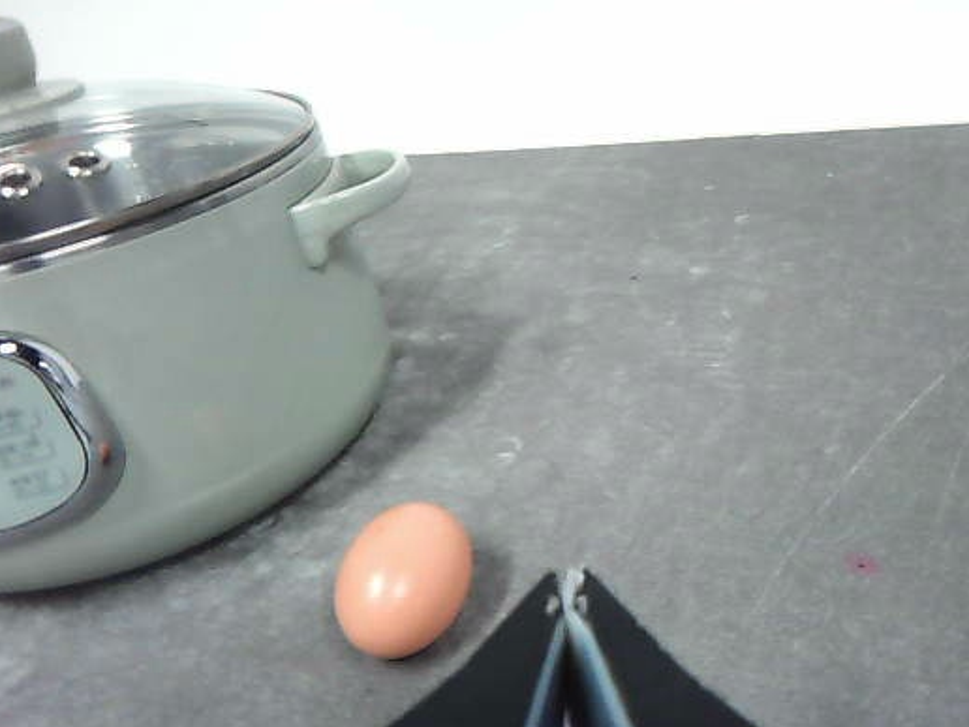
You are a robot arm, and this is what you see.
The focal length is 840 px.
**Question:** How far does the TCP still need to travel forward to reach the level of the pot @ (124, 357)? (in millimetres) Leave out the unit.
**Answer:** 159

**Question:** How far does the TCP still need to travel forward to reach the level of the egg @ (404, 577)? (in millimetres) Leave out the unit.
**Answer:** 124

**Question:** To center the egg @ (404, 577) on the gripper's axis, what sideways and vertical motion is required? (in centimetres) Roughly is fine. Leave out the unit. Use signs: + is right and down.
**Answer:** -5, 7

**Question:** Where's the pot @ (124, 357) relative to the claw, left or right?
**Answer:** left

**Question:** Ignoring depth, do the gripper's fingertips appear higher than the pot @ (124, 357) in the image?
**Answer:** no

